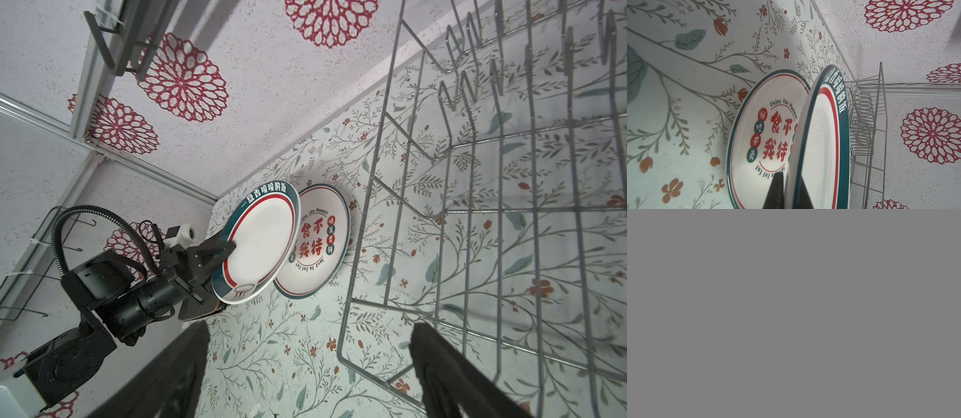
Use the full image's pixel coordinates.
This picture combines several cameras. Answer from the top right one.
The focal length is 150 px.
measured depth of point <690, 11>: 12.8 centimeters
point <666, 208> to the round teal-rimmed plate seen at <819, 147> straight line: 15.8 centimeters
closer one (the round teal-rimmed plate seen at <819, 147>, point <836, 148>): the round teal-rimmed plate seen at <819, 147>
